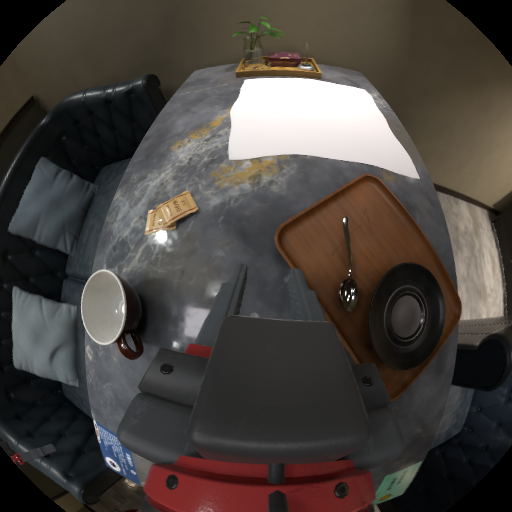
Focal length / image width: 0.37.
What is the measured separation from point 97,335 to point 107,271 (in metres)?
0.098

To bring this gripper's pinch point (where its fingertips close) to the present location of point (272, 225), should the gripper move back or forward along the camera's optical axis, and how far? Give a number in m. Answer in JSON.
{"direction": "forward", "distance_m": 0.111}

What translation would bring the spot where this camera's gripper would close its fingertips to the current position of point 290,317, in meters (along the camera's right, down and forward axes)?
(0.035, 0.064, 0.073)

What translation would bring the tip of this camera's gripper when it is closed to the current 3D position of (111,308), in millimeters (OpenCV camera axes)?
(-250, 70, 79)

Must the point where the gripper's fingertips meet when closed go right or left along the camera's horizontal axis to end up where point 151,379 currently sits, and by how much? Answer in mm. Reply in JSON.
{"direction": "left", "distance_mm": 43}

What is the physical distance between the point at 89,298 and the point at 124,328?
100 mm

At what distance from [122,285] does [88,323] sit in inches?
3.99

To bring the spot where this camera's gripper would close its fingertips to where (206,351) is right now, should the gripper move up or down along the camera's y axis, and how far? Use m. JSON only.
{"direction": "down", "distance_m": 0.022}

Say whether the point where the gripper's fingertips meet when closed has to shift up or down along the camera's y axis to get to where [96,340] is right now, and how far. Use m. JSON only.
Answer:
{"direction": "down", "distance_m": 0.100}

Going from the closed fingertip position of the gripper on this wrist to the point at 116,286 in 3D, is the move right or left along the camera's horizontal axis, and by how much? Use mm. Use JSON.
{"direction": "left", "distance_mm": 233}

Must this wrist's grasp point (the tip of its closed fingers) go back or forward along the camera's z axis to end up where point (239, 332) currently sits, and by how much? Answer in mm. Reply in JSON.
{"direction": "back", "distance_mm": 125}

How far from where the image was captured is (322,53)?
0.441 m

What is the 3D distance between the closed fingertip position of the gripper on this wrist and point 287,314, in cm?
10.0

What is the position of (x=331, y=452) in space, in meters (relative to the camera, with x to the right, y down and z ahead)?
(0.012, 0.031, 0.017)

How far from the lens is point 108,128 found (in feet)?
2.050

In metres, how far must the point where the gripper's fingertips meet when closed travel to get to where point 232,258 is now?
0.112

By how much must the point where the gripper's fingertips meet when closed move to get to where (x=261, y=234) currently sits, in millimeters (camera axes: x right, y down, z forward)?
(-3, -48, 109)

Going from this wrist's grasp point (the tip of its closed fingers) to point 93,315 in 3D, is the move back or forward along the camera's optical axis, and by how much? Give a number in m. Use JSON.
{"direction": "forward", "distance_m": 0.045}

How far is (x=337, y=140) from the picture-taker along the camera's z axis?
1.056 feet

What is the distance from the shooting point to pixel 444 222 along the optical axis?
25.3 cm
